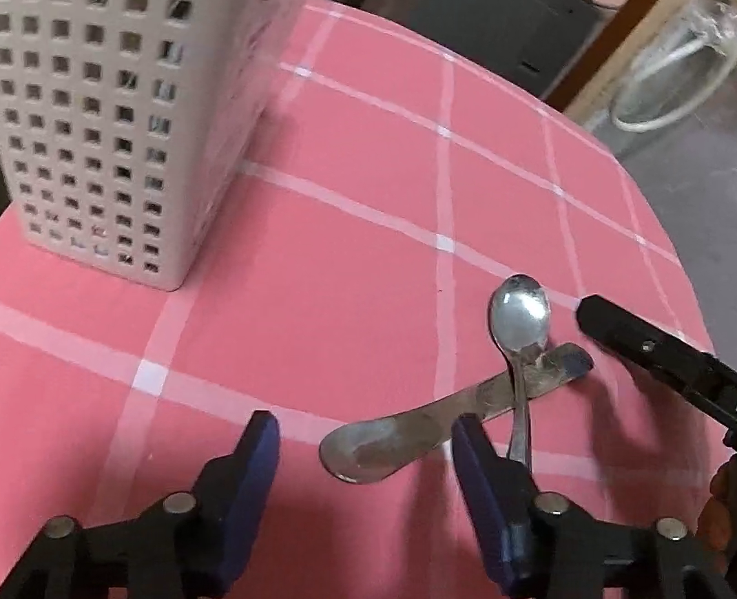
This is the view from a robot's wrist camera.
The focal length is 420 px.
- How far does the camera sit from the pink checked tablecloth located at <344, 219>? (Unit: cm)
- Somewhere near 18.1 centimetres.
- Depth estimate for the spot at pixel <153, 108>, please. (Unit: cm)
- That's 7.6 centimetres.
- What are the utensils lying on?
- A pink and white checked tablecloth
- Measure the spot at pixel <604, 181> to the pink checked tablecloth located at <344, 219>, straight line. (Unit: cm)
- Roughly 27.7 centimetres in a straight line.
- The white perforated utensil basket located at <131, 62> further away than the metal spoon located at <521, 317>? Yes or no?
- No.
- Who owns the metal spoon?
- I can't tell from the photo who owns the spoon.
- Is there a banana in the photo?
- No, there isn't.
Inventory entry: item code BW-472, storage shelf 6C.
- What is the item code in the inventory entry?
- The item code is BW-472.
